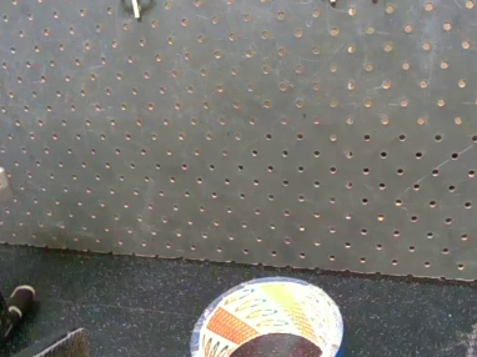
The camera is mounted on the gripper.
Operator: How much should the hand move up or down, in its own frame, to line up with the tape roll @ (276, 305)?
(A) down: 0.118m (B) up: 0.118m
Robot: A
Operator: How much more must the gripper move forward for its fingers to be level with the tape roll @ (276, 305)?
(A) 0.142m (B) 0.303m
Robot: A
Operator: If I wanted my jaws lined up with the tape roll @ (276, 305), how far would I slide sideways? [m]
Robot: Left: 0.005m.
